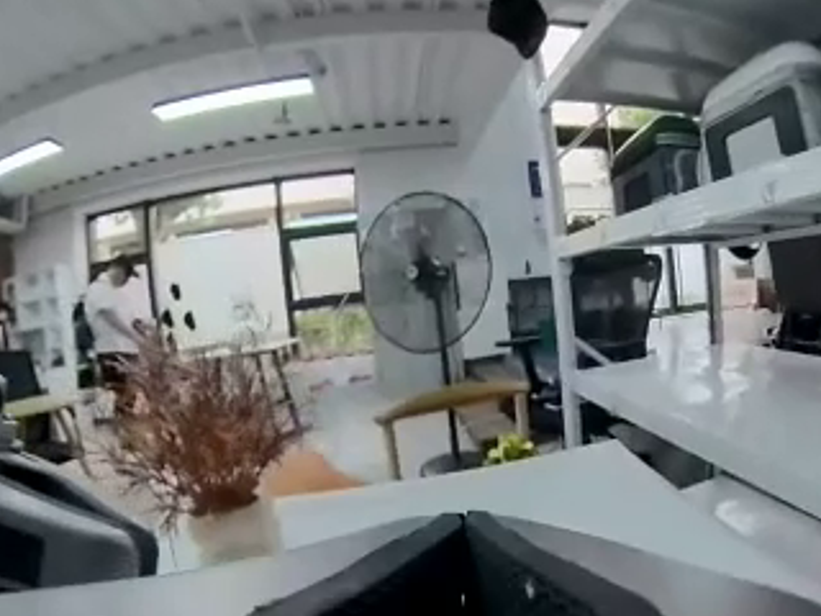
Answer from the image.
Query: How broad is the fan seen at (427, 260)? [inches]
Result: The fan seen at (427, 260) measures 26.9 in across.
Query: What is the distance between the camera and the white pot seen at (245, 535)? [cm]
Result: The white pot seen at (245, 535) is at a depth of 33.0 cm.
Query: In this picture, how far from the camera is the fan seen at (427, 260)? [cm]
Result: Looking through the camera, the fan seen at (427, 260) is about 194.7 cm away.
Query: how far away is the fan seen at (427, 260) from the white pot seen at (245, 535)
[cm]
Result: Between the white pot seen at (245, 535) and the fan seen at (427, 260), the distance is 170.9 cm.
